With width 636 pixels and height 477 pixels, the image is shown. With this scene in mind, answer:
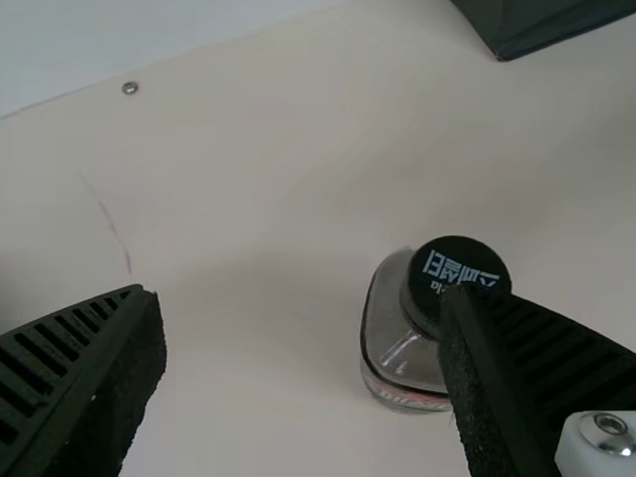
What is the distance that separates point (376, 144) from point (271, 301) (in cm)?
15.9

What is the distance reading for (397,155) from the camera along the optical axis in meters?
0.397

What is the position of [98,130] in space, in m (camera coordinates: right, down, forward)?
(-0.193, -0.095, 0.427)

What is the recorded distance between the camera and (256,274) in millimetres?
360

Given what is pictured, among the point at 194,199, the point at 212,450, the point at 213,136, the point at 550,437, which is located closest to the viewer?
the point at 550,437

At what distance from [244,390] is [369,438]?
8.9 cm

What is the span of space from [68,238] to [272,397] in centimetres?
20.9

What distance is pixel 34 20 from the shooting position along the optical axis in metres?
0.385

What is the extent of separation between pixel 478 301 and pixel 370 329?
4.25 inches

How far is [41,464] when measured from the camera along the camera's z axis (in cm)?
6.8

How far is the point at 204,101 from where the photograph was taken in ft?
1.425

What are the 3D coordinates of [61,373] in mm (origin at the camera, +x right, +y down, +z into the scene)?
(-47, 25, 88)

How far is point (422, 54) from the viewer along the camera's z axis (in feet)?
1.453

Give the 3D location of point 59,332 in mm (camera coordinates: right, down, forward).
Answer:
(-52, 19, 97)

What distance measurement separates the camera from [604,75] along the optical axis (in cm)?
42.0

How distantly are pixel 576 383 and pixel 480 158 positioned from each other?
0.336 meters

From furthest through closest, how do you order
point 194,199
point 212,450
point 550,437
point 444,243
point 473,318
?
point 194,199
point 212,450
point 444,243
point 473,318
point 550,437

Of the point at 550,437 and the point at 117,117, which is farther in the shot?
the point at 117,117

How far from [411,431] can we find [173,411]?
159mm

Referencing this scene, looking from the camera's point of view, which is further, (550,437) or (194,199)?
(194,199)

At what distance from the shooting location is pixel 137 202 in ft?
1.290

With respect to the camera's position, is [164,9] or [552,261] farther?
[164,9]

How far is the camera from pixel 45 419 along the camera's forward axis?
0.248 feet
